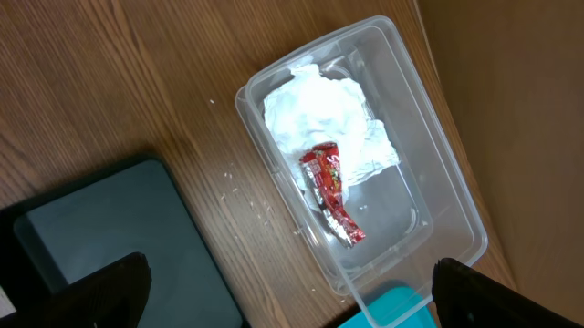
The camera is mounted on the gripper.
the spot at pixel column 51, row 217 camera depth (cm):
32.5
more remote of the spot at pixel column 75, row 243 and the spot at pixel column 401, row 34:
spot at pixel column 401, row 34
distant one of the spot at pixel column 429, row 180, the spot at pixel column 109, row 88:
spot at pixel column 429, row 180
dist the spot at pixel column 429, row 180 to the spot at pixel column 109, row 88 (cm):
42.3
